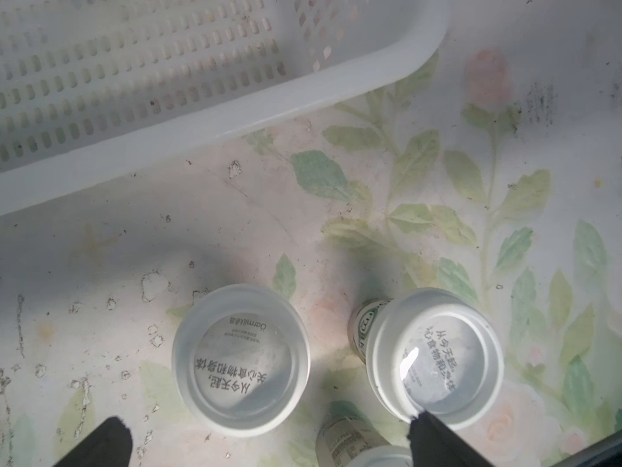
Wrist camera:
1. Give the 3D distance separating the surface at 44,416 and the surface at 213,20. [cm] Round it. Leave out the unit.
29
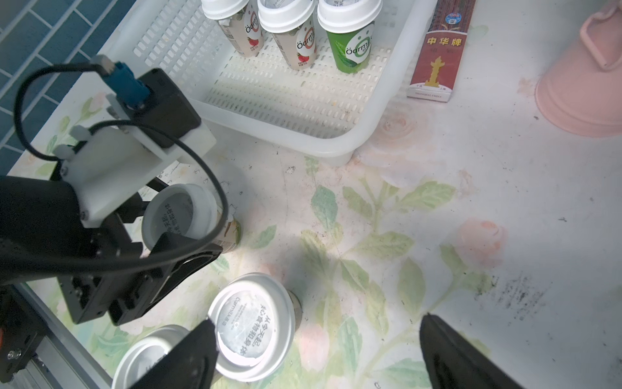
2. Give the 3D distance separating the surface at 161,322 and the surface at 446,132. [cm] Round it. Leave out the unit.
40
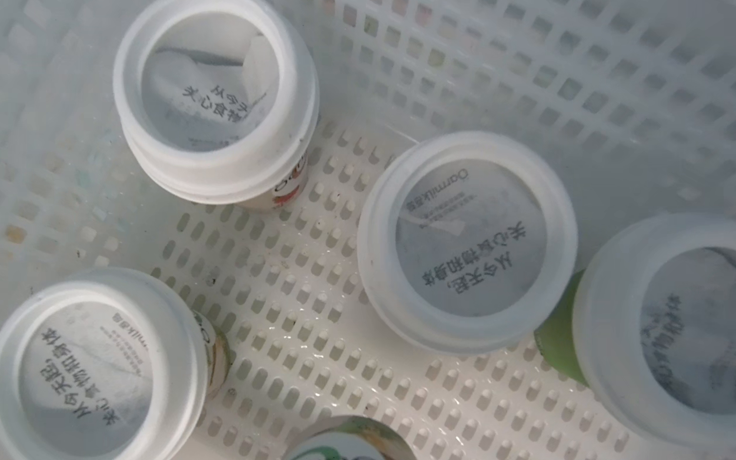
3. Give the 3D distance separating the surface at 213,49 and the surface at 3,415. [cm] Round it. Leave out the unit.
15
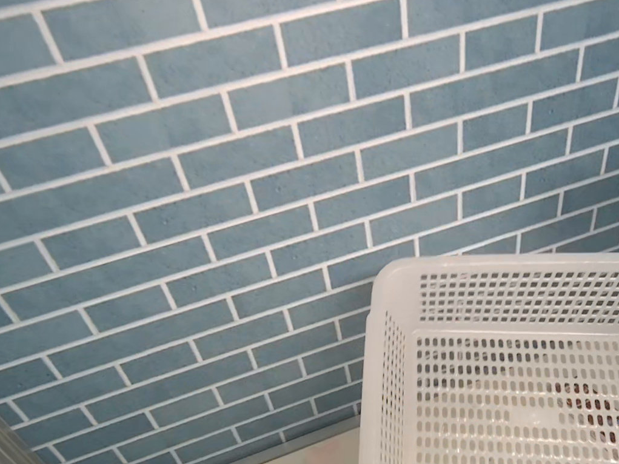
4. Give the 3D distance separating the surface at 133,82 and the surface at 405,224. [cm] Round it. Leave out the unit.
32
